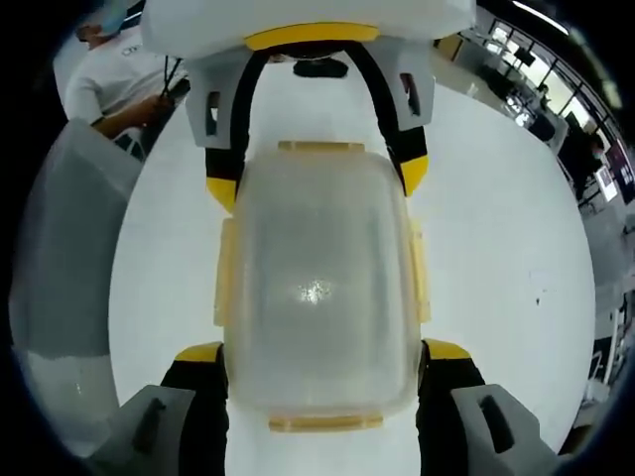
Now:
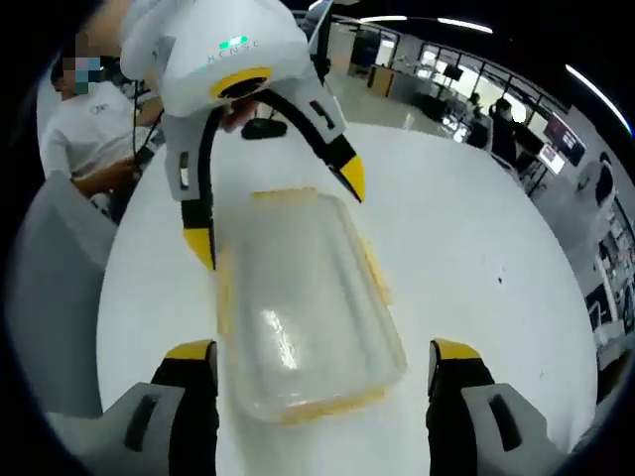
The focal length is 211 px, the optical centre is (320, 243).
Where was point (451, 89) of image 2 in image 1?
[521, 72]
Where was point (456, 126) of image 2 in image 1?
[520, 110]
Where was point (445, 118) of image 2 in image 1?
[510, 99]
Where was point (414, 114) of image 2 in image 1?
[478, 85]
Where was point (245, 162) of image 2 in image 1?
[296, 99]
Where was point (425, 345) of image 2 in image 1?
hidden
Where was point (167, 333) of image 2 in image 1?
[182, 291]
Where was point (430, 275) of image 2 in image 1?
[478, 277]
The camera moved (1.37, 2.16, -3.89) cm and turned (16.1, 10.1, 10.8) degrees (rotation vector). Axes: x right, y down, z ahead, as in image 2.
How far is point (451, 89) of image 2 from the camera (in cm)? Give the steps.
In image 1: (521, 72)
Lens distortion: too large to triangulate
Depth: about 279.1 cm
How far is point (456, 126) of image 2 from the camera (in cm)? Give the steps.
In image 1: (520, 110)
Lens distortion: too large to triangulate
Depth: about 309.2 cm
